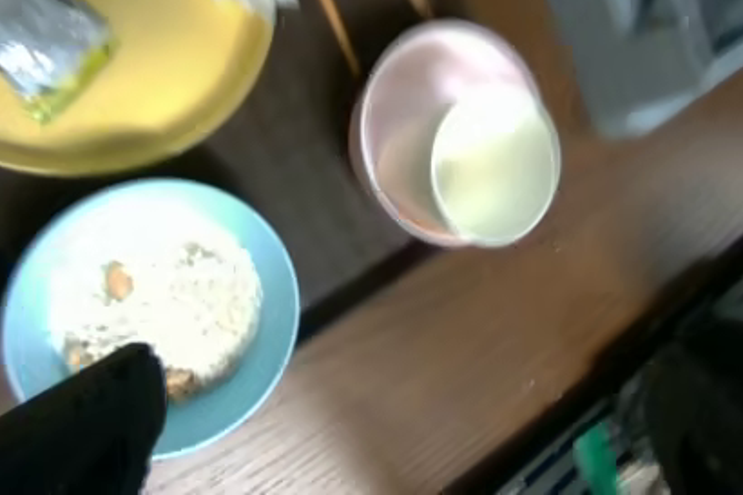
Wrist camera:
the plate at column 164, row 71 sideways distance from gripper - 120 millimetres to the left.
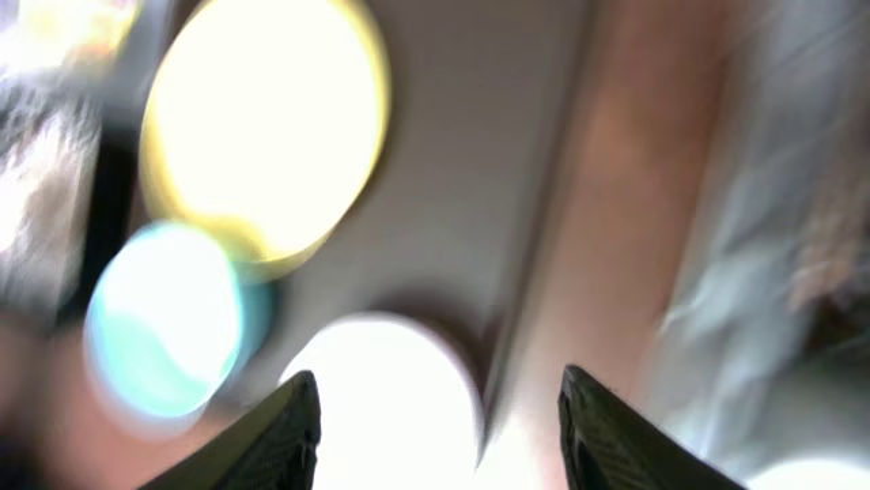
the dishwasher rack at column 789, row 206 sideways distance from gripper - 178 millimetres to the right.
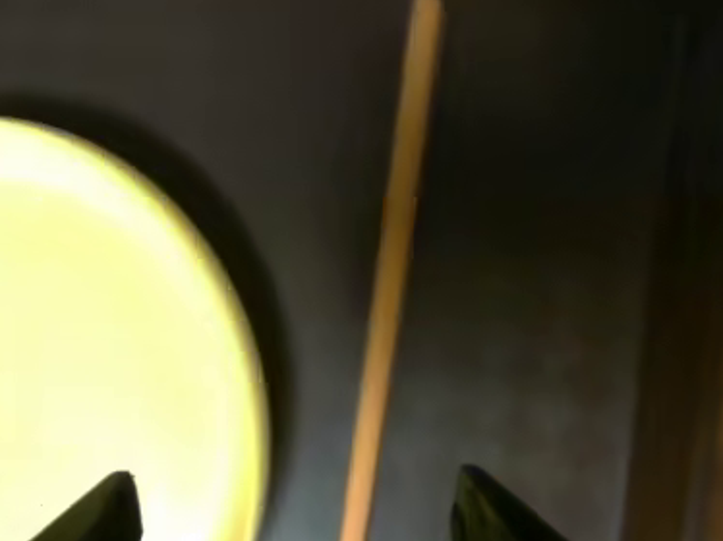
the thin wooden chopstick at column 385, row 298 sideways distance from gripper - 27 millimetres to the right.
